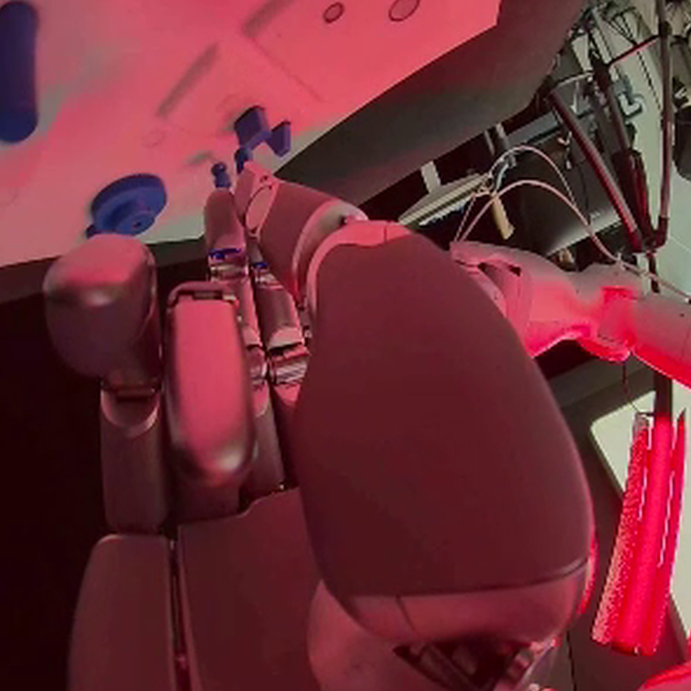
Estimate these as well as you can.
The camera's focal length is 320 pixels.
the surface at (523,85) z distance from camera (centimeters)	38.5
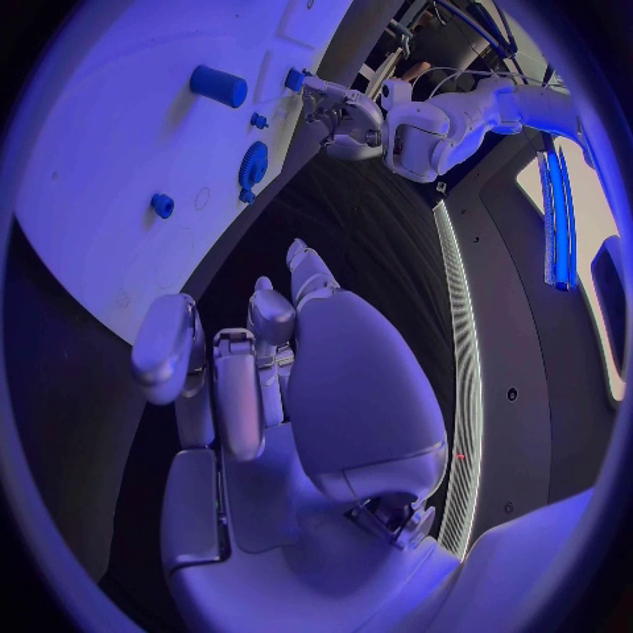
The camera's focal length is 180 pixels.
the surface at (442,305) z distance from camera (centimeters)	148.8
